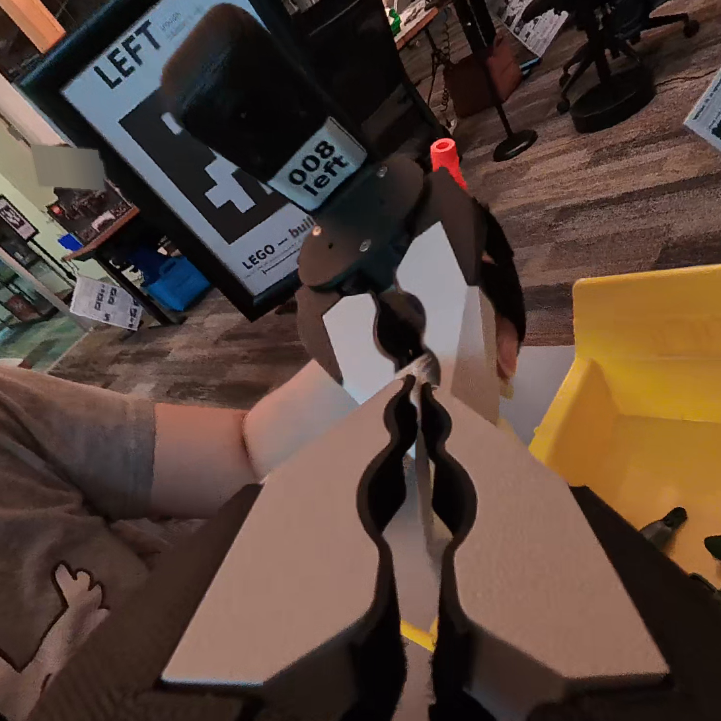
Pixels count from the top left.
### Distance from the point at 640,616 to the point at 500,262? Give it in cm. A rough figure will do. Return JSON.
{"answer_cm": 18}

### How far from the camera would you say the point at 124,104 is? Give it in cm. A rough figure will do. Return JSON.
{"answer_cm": 59}

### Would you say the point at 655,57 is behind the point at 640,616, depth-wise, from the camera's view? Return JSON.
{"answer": true}

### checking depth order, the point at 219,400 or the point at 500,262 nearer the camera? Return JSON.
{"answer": "point at 500,262"}

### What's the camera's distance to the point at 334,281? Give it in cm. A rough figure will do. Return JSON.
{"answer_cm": 24}

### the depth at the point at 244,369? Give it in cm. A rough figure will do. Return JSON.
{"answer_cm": 278}

